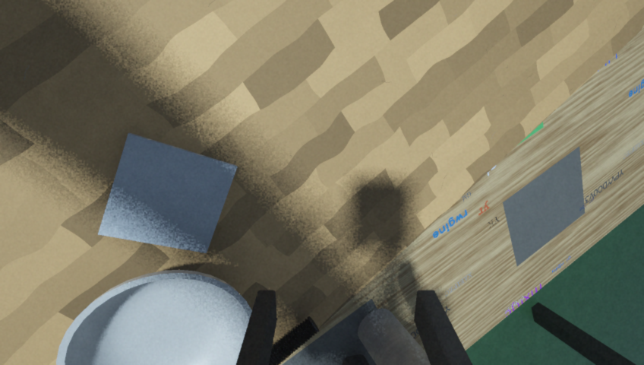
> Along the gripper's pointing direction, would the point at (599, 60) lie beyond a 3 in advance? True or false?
true
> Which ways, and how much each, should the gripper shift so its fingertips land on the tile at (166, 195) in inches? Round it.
left by 3 in, up by 2 in, forward by 1 in
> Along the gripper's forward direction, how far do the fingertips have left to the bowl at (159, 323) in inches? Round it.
about 1 in
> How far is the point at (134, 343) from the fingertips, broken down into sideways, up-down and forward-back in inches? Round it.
left by 4 in, down by 2 in, forward by 1 in
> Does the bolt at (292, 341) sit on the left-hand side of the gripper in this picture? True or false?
true
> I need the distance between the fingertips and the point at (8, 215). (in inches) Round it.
about 6 in
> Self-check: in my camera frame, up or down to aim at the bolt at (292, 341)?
down
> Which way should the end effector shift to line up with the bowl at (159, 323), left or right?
left
